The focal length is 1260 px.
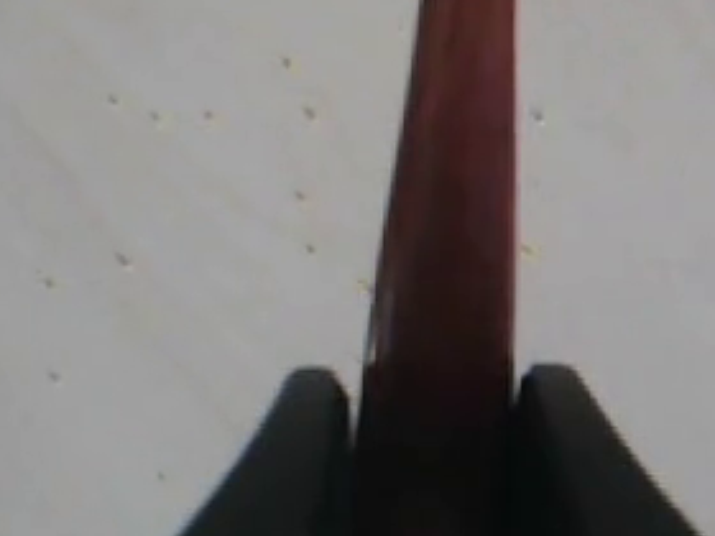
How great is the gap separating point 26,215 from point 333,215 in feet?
0.21

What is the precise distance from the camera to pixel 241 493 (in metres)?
0.10

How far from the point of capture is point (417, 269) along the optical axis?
109mm

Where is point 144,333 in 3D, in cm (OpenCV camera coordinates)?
(-4.5, 1.3, 27.3)

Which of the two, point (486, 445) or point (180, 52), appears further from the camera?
point (180, 52)

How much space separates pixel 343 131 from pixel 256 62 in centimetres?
2.1

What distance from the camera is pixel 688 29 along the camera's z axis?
221 millimetres

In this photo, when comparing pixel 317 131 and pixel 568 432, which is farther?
pixel 317 131

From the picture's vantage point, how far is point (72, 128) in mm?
255

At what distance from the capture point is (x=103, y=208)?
10.29 inches

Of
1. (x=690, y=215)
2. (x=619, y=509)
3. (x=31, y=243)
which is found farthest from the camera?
(x=31, y=243)

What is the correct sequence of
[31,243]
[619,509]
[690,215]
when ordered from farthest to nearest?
[31,243] → [690,215] → [619,509]

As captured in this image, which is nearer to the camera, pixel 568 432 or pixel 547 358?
pixel 568 432

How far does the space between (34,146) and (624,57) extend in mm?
119

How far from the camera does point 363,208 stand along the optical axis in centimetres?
25.0

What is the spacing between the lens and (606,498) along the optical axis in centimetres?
9.3

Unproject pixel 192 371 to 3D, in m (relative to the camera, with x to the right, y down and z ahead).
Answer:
(-0.035, 0.022, 0.275)

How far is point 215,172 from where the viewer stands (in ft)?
0.83

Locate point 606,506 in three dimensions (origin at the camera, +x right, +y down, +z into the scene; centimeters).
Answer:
(1.8, 1.7, 9.2)

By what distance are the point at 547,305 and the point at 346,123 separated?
5.4cm

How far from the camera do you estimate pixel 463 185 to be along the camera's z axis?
109 millimetres

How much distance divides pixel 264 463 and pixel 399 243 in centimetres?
2.3
